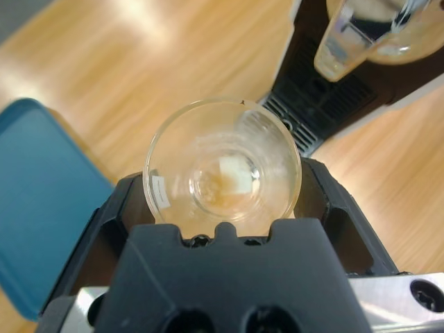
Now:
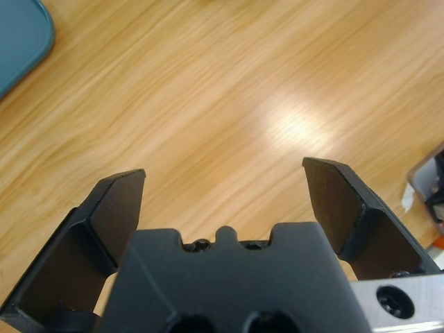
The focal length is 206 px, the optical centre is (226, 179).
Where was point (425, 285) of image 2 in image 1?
on the gripper
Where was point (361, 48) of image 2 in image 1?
[410, 202]
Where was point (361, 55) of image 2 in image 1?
[412, 207]
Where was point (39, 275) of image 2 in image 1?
on the gripper
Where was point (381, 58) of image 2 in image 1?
[432, 207]
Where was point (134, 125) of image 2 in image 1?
hidden
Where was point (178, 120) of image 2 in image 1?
hidden
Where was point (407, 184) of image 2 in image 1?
out of view
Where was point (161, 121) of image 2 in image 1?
hidden
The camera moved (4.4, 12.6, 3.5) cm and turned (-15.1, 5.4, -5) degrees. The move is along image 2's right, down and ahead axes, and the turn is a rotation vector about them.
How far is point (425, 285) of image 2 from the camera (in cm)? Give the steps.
Match in image 1: it moves with the camera, so can't triangulate
Depth by eye ≈ 4.7 cm
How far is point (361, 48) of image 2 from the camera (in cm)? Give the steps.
Match in image 1: (410, 202)
Lens distortion: small
With the camera's turn undone = (410, 202) rotated by (15.1, -5.4, 5) degrees = (377, 162)
Parallax in y = 162 - 48 = 114 px
Pixels from centre = 162 - 179 = -17 px
Depth = (focal length * move down - pixels from centre * move ahead) / parallax = (206 * 12.6 - (-17) * 3.5) / 114 = (2595.6 - (-59.5)) / 114 = 2655.1 / 114 = 23.3 cm
